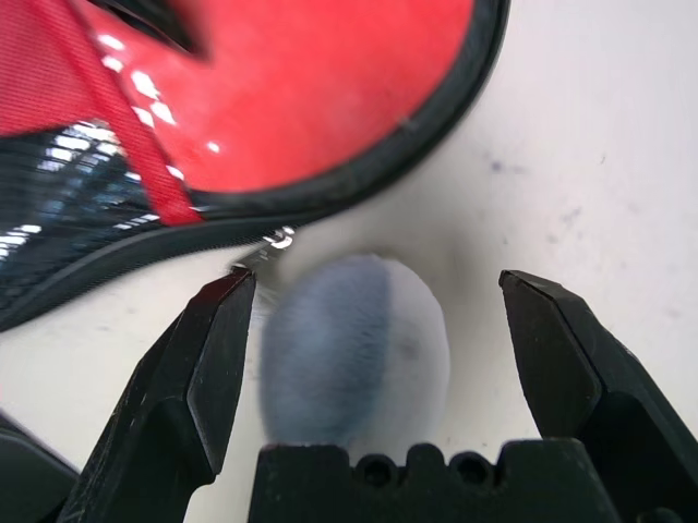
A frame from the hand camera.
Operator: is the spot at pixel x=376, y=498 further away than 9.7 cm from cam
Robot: no
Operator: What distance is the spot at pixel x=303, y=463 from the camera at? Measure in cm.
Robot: It's 6.4 cm away.
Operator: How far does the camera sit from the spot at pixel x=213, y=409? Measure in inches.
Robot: Estimated at 3.5 in.
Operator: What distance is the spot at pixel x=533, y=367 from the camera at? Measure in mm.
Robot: 105 mm from the camera.
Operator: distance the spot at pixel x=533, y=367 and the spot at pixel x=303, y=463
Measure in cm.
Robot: That's roughly 6.7 cm.
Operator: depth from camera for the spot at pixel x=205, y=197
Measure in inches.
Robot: The camera is 6.4 in from the spot at pixel x=205, y=197.
